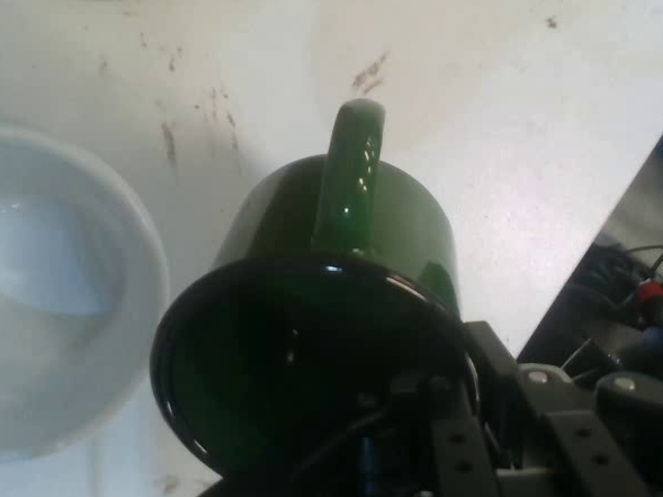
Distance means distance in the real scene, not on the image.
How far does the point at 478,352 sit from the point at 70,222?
0.256m

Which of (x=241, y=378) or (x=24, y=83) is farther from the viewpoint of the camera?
(x=24, y=83)

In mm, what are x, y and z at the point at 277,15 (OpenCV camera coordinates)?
(-28, -121, 355)

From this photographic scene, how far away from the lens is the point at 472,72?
0.364 metres

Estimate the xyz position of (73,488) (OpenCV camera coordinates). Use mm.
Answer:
(-136, 127, 364)

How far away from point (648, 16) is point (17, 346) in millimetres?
375

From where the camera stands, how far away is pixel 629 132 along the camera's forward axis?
1.216 feet

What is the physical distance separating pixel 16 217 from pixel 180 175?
0.083 m

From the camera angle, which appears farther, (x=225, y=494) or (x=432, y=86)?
(x=432, y=86)

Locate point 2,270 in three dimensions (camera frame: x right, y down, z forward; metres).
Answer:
(-0.166, 0.011, 0.349)

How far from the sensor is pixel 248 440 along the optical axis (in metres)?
0.193

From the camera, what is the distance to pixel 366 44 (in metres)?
0.359

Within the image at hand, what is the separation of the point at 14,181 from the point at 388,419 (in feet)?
0.858

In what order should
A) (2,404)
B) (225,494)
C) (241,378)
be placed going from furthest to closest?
(2,404)
(241,378)
(225,494)

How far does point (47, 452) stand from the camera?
318 millimetres

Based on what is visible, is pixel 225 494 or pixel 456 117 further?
pixel 456 117

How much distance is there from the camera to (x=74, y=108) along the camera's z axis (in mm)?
351

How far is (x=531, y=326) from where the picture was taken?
1.229 ft

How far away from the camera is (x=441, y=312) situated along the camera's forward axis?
0.148 meters

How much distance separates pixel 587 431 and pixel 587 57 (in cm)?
30.4

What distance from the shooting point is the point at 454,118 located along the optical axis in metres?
0.364

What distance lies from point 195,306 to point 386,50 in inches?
9.63

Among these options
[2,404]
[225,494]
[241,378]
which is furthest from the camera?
[2,404]
